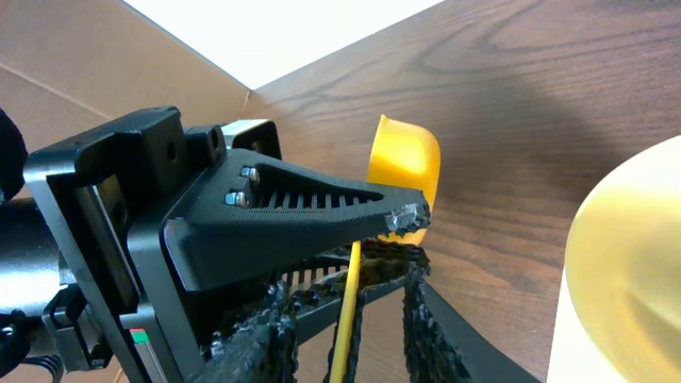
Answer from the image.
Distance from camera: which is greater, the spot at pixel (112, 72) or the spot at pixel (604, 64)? the spot at pixel (112, 72)
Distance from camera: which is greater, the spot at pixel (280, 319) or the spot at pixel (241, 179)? the spot at pixel (241, 179)
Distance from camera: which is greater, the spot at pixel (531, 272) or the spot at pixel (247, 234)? the spot at pixel (531, 272)
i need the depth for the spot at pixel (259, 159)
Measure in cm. 13 cm
